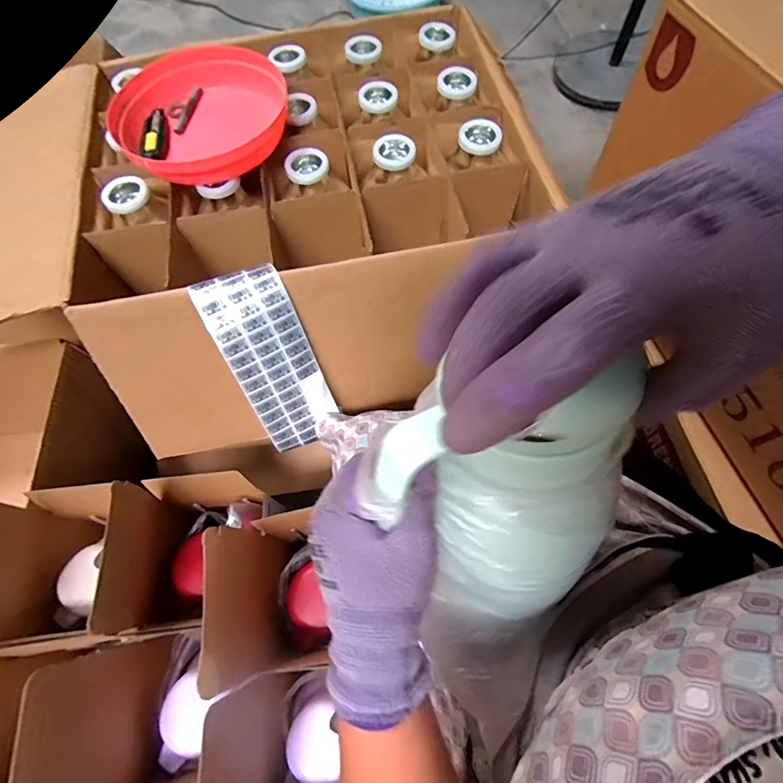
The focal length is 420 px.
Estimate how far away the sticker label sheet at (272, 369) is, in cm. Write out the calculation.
Endpoints: (228, 275), (312, 442)
True span ~ 23.5 cm
Apparent span = sqrt((312 - 228)**2 + (442 - 275)**2) = 187 px
Distance = focal length * true span / apparent span = 420 * 23.5 / 187 = 52.8 cm
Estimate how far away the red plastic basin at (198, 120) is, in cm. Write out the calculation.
Endpoints: (104, 115), (287, 114)
True span ~ 25.5 cm
Apparent span = sqrt((287 - 104)**2 + (115 - 114)**2) = 183 px
Distance = focal length * true span / apparent span = 420 * 25.5 / 183 = 58.5 cm
